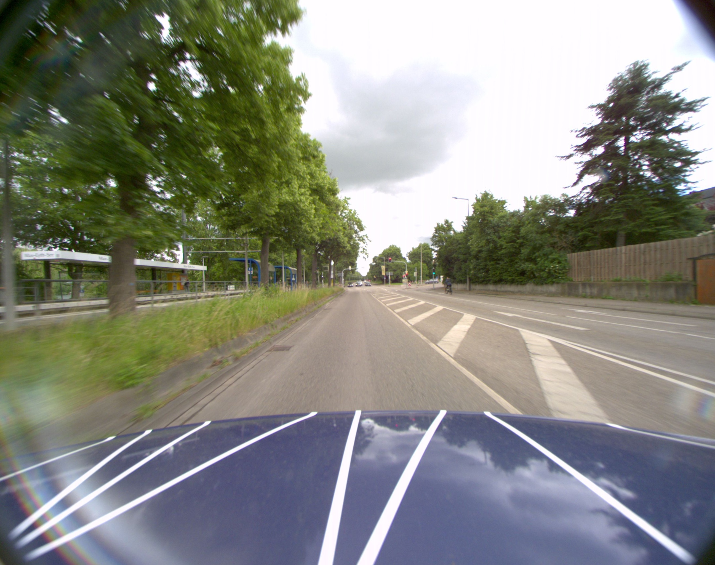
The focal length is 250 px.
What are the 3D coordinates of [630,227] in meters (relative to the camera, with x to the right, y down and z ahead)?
(14.42, -3.05, 13.34)

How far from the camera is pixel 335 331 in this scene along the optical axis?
889 cm

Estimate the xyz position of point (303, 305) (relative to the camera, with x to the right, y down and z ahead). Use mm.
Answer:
(-2738, 1004, 12439)

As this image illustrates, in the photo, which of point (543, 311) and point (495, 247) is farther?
point (495, 247)

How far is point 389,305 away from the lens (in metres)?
17.4

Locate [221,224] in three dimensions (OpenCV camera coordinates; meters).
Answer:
(-6.54, -2.91, 11.97)

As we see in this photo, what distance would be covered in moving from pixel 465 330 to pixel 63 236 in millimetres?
28479

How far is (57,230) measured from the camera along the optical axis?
683 inches

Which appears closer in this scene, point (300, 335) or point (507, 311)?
point (300, 335)

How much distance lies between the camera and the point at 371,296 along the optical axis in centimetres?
2940

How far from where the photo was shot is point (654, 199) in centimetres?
1398

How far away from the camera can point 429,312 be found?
12922 mm

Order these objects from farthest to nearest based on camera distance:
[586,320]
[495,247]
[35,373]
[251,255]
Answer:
1. [251,255]
2. [495,247]
3. [586,320]
4. [35,373]

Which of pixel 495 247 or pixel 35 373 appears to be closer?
pixel 35 373

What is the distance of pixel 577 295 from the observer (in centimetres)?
1553

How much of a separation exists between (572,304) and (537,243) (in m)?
5.85

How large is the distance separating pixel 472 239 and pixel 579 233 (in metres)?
11.1

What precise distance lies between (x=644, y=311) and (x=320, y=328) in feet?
41.8

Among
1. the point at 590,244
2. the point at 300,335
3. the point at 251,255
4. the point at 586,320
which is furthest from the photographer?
the point at 251,255

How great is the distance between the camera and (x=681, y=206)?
12.6 meters

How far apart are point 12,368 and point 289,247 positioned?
16775 mm

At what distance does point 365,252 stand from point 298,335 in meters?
28.3

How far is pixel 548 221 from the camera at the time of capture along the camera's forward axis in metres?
17.1
